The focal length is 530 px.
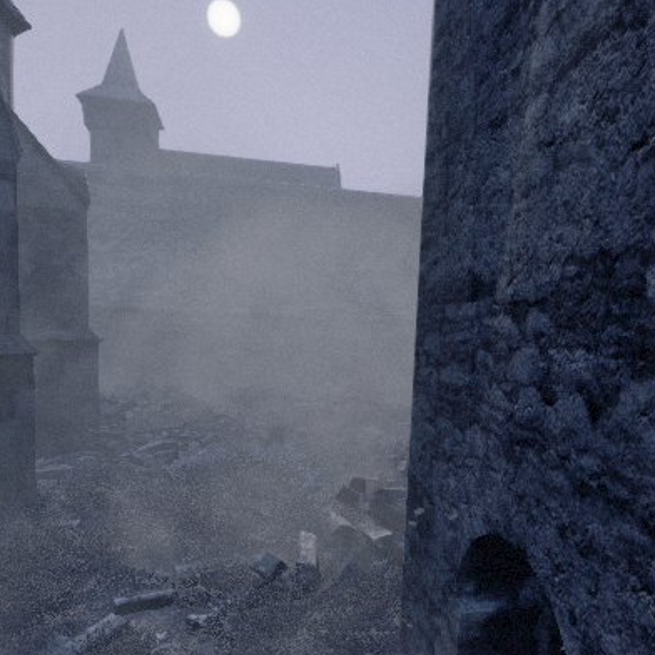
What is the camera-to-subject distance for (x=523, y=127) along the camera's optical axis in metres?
2.50

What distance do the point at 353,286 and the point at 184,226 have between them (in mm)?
7491

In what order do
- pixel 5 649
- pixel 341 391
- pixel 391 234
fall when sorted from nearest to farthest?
pixel 5 649 → pixel 341 391 → pixel 391 234

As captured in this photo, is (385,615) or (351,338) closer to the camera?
(385,615)

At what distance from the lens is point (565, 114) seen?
7.06 ft

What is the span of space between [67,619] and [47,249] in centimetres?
734

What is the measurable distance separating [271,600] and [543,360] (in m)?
3.85

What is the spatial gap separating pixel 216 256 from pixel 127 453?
1307 cm

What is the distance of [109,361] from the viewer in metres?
19.9

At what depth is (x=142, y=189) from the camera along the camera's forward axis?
83.0 ft

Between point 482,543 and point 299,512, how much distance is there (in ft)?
15.0

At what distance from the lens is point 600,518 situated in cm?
173

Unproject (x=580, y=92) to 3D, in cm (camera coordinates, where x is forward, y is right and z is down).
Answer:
(206, 97, -89)

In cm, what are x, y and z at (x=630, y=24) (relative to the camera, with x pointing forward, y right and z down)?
(180, 101, -100)

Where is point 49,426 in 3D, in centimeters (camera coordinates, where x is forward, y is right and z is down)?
(1031, -506, 190)

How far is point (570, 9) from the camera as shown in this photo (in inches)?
85.5

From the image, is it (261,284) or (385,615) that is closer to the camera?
(385,615)

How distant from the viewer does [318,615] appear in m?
4.56

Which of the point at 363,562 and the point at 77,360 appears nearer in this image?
the point at 363,562

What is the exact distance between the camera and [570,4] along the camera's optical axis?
2177mm

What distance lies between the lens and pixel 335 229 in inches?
977

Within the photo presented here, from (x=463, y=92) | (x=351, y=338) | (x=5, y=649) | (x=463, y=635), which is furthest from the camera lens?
(x=351, y=338)

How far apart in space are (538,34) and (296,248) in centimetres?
2127
